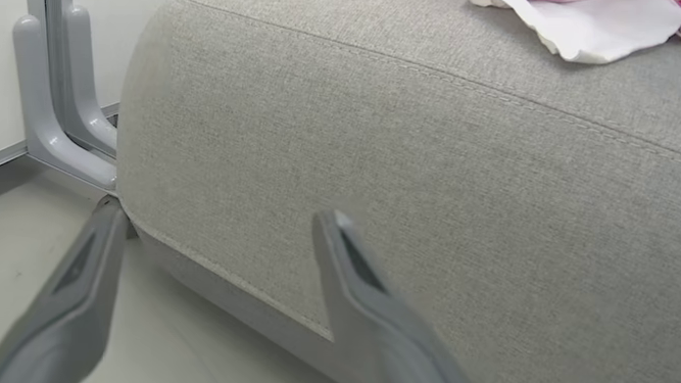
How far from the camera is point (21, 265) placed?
52.3cm

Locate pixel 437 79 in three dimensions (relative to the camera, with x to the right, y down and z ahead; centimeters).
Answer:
(5.7, -6.8, 31.9)

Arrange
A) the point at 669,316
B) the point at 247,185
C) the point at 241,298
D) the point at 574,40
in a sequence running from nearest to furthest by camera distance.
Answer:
the point at 669,316 → the point at 574,40 → the point at 247,185 → the point at 241,298

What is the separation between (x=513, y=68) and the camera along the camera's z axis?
0.319 metres

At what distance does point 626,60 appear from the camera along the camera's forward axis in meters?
0.330

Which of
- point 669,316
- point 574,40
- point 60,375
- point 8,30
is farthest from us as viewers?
point 8,30

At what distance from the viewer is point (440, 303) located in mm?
345

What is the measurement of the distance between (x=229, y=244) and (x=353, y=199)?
0.423ft

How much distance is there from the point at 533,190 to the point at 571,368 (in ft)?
0.365

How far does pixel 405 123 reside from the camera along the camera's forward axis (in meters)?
0.320

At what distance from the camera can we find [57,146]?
23.87 inches

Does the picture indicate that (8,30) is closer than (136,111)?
No

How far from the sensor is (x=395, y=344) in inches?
2.71

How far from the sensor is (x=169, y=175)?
1.356 ft

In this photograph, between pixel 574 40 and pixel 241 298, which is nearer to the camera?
pixel 574 40

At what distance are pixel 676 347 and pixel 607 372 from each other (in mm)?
37

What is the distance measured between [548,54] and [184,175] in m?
0.273

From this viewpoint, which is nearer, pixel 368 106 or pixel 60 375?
pixel 60 375

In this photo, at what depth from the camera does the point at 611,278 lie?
11.69 inches

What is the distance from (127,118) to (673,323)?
408 millimetres

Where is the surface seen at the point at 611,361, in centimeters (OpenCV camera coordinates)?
(15.0, 9.6, 31.2)

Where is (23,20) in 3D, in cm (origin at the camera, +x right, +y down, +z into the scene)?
(-37.0, -20.4, 52.2)

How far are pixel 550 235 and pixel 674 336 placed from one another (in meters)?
0.078
